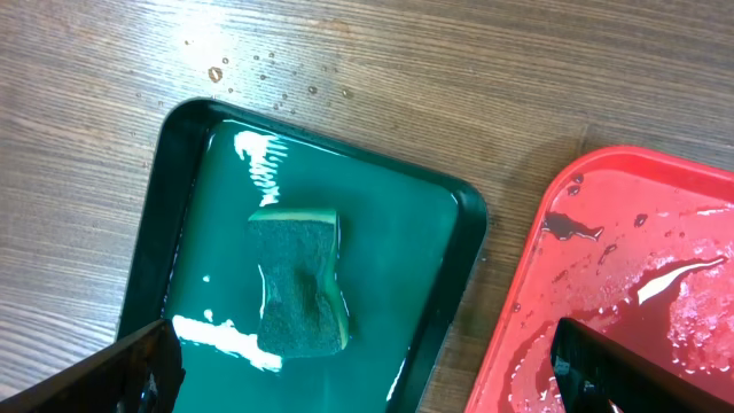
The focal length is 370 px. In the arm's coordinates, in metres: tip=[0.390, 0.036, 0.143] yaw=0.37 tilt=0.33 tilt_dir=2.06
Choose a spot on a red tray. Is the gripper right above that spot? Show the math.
Red tray: pixel (625, 269)
Spot straight below the gripper: (377, 229)
Gap right in the picture: about 0.164 m
Gap up in the picture: about -0.024 m
Picture right, in the arm's axes = (cos(yaw), sin(yaw)) = (cos(0.37), sin(0.37)) = (0.932, 0.362)
Picture up, in the arm's axes = (-sin(yaw), cos(yaw)) = (-0.362, 0.932)
Move = gap right * picture right + gap up * picture up = 0.164 * (0.932, 0.362) + (-0.024) * (-0.362, 0.932) = (0.162, 0.037) m
Goal = tip + move = (0.390, 0.036) + (0.162, 0.037) = (0.552, 0.073) m
Distance to move = sqrt(0.162^2 + 0.037^2) = 0.166 m
Lined up (within 0.02 m)? 0.166 >= 0.02, so no
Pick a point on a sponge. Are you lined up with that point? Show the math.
Sponge: pixel (304, 317)
Spot straight below the gripper: (377, 229)
Gap right in the picture: about -0.043 m
Gap up in the picture: about -0.049 m
Picture right, in the arm's axes = (cos(yaw), sin(yaw)) = (cos(0.37), sin(0.37)) = (0.932, 0.362)
Picture up, in the arm's axes = (-sin(yaw), cos(yaw)) = (-0.362, 0.932)
Move = gap right * picture right + gap up * picture up = -0.043 * (0.932, 0.362) + (-0.049) * (-0.362, 0.932) = (-0.022, -0.061) m
Goal = tip + move = (0.390, 0.036) + (-0.022, -0.061) = (0.368, -0.025) m
Distance to move = sqrt((-0.022)^2 + (-0.061)^2) = 0.065 m
Lined up (within 0.02 m)? 0.065 >= 0.02, so no
